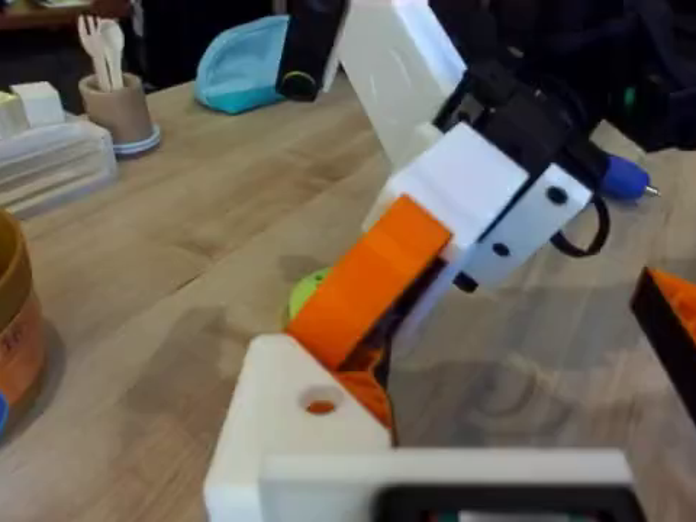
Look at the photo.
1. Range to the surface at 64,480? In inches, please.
approx. 11.5 in
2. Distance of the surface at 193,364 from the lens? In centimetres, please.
approx. 36.1 cm
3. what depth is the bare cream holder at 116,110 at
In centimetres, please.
approx. 55.0 cm
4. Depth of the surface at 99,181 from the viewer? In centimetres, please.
approx. 52.1 cm
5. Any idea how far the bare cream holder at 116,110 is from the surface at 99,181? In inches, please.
approx. 3.2 in
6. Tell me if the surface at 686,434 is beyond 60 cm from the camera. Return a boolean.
false
